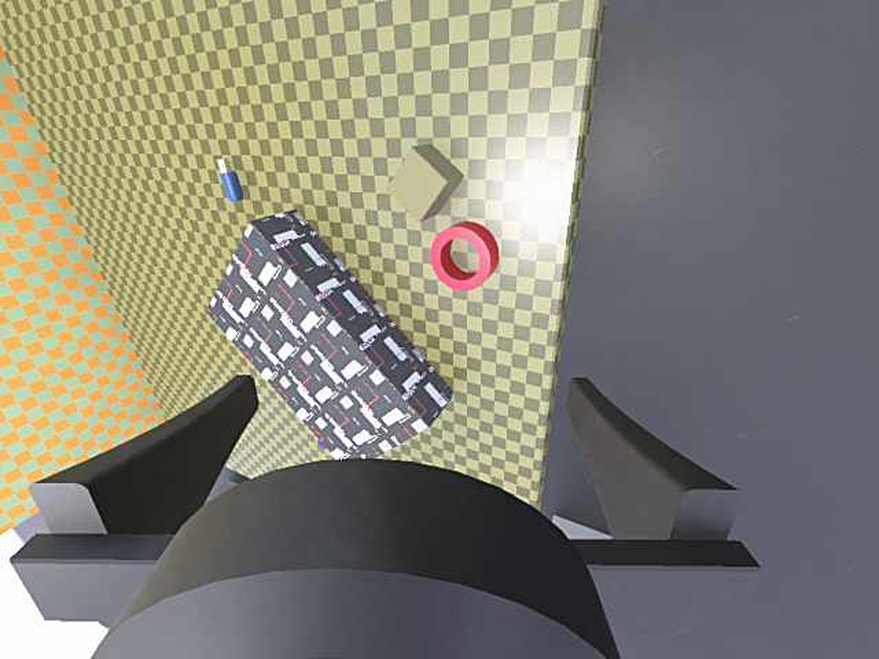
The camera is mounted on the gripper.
sideways + vertical offset from gripper axis to the spot at pixel (x=236, y=25)
[mm]
left 153 millimeters / up 165 millimeters
sideways + vertical offset from gripper axis to the plug at pixel (x=230, y=181)
[mm]
left 190 millimeters / up 49 millimeters
sideways + vertical offset from gripper axis to the spot at pixel (x=492, y=155)
[mm]
right 43 millimeters / up 71 millimeters
